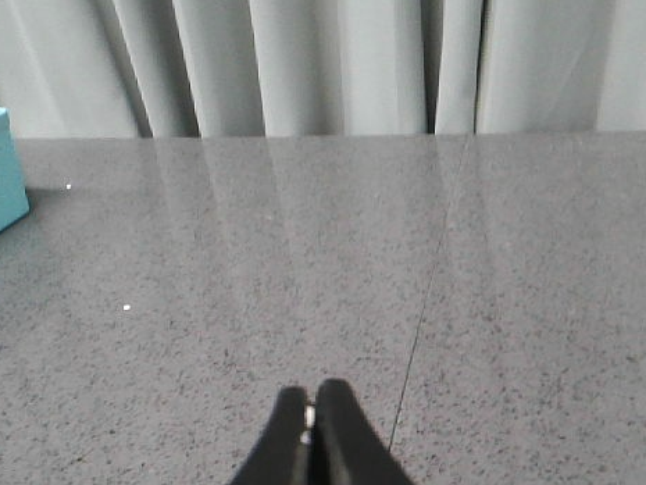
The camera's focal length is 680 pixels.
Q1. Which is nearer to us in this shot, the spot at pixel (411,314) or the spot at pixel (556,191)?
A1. The spot at pixel (411,314)

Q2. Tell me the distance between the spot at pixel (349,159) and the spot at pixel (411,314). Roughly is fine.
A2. 285 millimeters

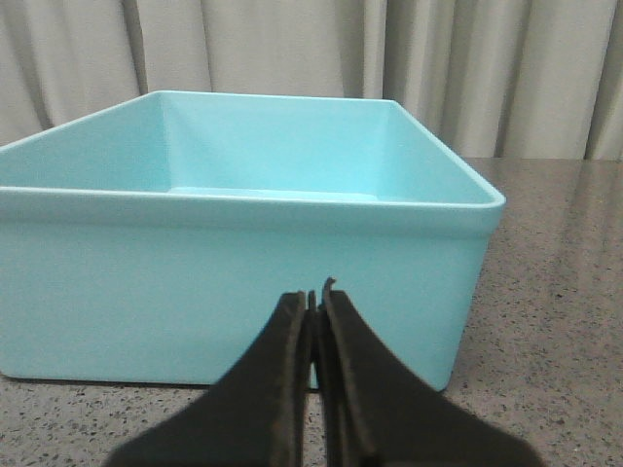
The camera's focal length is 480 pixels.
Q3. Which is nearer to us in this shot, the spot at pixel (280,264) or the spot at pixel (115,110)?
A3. The spot at pixel (280,264)

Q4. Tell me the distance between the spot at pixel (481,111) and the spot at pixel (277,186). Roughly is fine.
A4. 350 millimeters

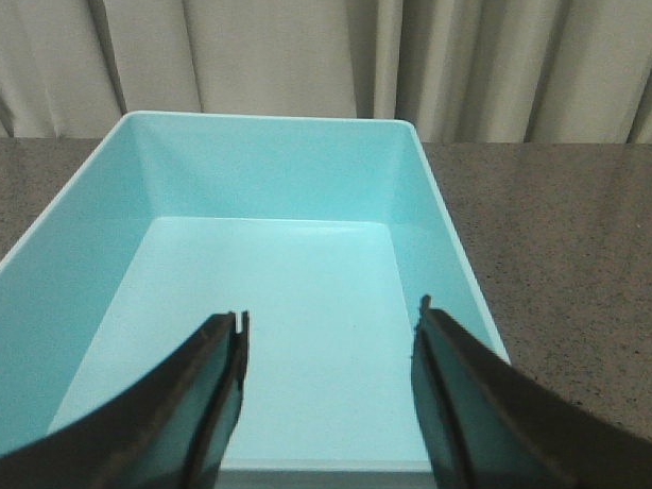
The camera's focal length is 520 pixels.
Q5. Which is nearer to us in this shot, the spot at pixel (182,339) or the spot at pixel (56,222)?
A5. The spot at pixel (56,222)

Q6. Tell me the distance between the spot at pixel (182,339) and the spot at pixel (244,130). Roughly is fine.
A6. 176 millimeters

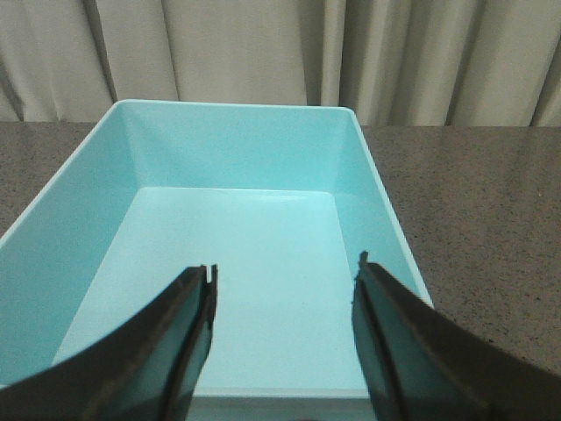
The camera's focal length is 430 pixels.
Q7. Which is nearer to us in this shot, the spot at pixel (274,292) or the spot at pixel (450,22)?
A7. The spot at pixel (274,292)

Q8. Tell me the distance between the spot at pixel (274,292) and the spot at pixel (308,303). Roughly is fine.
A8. 30 millimeters

